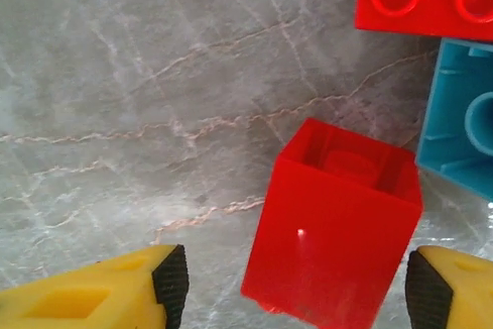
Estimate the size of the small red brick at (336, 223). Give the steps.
Real span ~ 4.8 cm
Edges: (304, 321), (365, 136)
Span in the image = sqrt((365 - 304)**2 + (321 - 136)**2) = 195 px
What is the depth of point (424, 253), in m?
0.08
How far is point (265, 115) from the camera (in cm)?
11.6
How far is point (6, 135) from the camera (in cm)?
14.2
